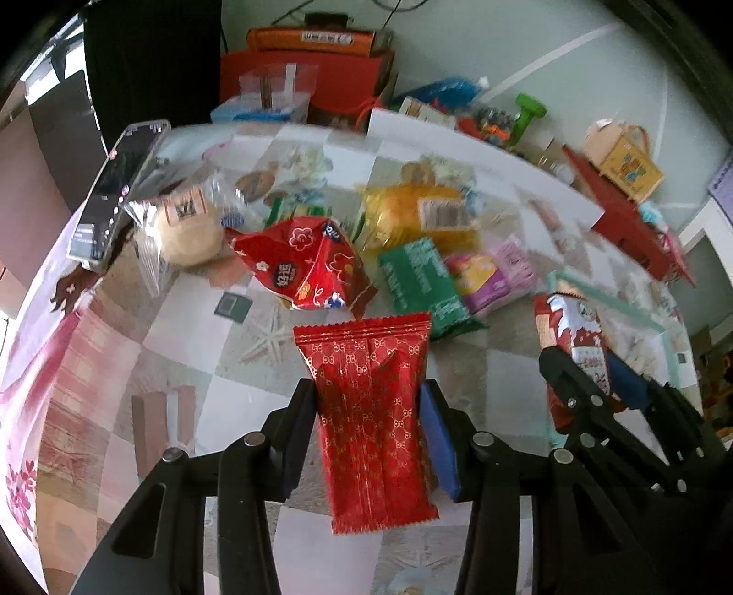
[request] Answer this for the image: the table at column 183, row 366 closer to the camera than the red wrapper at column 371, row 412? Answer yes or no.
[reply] no
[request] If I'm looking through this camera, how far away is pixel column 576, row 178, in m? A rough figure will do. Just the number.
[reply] 0.39
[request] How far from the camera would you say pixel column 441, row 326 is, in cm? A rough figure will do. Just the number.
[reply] 17
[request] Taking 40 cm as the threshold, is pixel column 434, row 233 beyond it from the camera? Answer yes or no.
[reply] no
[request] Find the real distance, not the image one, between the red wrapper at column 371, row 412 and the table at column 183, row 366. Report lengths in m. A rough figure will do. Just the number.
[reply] 0.13
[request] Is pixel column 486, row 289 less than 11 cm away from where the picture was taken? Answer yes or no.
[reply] no
